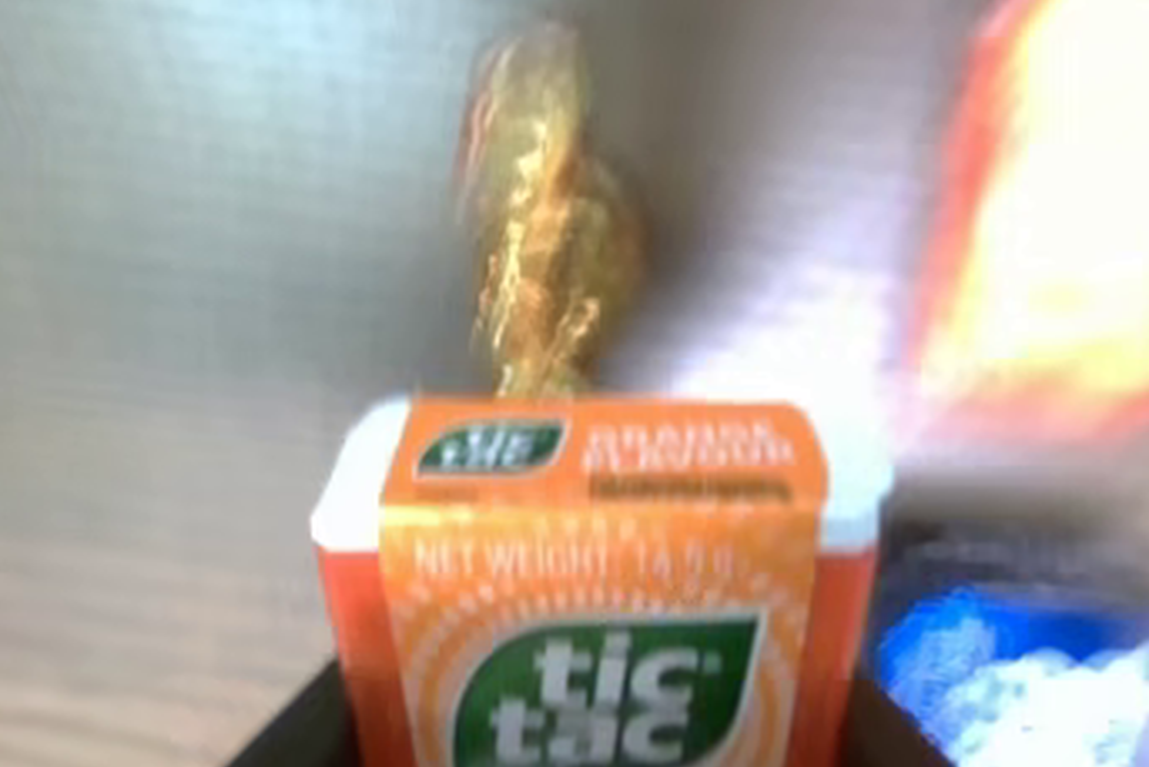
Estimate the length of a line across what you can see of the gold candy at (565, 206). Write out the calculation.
Real size ≈ 2.1 cm
Edges: (468, 216), (628, 200)
Size in the image = √((628 − 468)² + (216 − 200)²) = 161 px
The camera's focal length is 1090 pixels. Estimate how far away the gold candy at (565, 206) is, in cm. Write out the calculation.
Distance = focal length × real size ÷ size in the image = 1090 × 2.1 ÷ 161 = 14.2 cm
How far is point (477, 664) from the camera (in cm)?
6.9
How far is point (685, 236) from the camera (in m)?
0.145
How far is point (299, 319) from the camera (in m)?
0.148
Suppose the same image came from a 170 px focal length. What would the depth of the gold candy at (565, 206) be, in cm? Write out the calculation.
Distance = focal length × real size ÷ size in the image = 170 × 2.1 ÷ 161 = 2.2 cm
